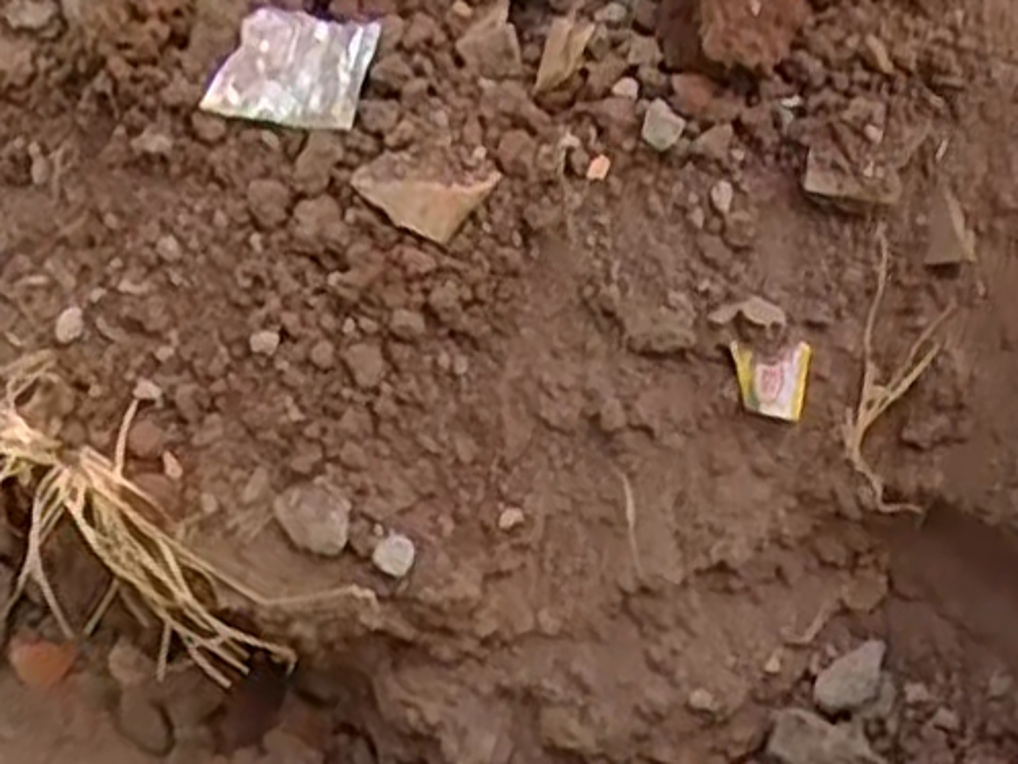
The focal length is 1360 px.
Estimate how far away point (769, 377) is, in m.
0.597
